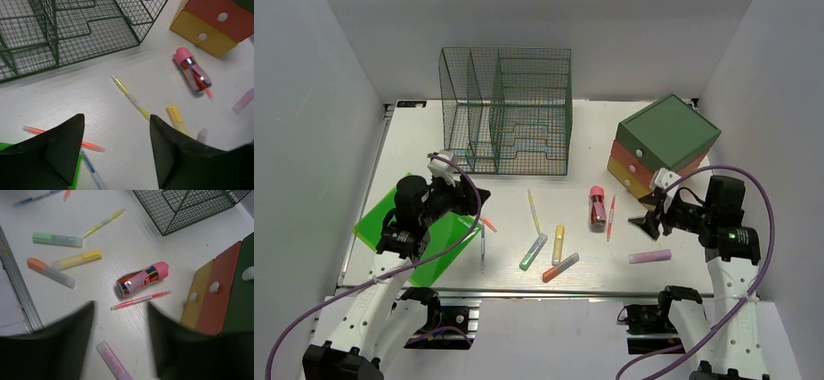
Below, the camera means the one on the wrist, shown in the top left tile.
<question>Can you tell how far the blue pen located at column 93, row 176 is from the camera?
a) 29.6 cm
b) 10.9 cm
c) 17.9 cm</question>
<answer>a) 29.6 cm</answer>
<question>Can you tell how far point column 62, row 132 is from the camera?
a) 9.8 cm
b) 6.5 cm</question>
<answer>a) 9.8 cm</answer>
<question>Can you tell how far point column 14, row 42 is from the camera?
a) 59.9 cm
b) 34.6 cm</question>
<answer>b) 34.6 cm</answer>
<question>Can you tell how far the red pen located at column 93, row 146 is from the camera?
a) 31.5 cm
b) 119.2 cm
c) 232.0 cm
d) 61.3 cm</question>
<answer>a) 31.5 cm</answer>
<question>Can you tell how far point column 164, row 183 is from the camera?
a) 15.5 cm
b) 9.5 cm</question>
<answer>b) 9.5 cm</answer>
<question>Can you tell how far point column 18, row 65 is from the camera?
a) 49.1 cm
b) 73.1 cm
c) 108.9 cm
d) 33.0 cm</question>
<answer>d) 33.0 cm</answer>
